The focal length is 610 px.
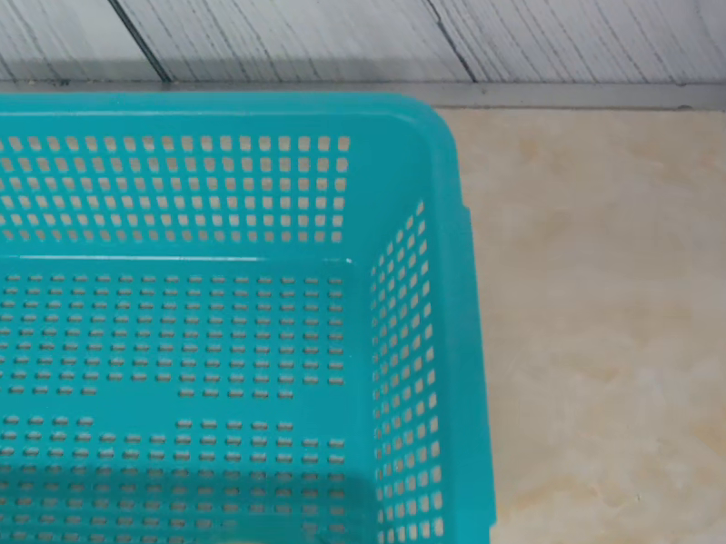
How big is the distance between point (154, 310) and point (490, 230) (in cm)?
22.6

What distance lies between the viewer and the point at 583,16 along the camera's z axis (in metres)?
0.412

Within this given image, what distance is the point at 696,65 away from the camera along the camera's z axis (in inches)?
18.03

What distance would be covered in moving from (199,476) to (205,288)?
0.112m

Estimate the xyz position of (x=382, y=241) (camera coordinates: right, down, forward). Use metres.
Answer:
(0.009, -0.015, 0.372)

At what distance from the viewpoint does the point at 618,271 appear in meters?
0.423

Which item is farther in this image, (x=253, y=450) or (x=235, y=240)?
(x=235, y=240)

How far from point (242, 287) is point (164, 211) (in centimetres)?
6.6

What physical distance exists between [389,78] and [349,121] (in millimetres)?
131

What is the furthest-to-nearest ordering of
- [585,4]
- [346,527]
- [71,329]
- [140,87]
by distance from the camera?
1. [140,87]
2. [585,4]
3. [71,329]
4. [346,527]

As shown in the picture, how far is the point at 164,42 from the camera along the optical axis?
1.379ft

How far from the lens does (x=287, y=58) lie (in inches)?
17.15

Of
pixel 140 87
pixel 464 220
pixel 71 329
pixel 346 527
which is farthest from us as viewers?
pixel 140 87

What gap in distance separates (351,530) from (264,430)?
0.072 meters

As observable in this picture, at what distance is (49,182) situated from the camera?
1.111 feet

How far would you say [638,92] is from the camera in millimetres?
474

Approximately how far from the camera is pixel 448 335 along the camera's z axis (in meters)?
0.276

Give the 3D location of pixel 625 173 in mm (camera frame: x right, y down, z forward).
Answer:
(172, -58, 454)

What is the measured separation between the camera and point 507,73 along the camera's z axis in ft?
1.481

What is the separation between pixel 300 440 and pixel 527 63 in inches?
11.00

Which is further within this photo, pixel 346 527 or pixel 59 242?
pixel 59 242

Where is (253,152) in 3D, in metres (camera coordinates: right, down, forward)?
(-0.063, -0.060, 0.339)

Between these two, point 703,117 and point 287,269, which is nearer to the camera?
point 287,269
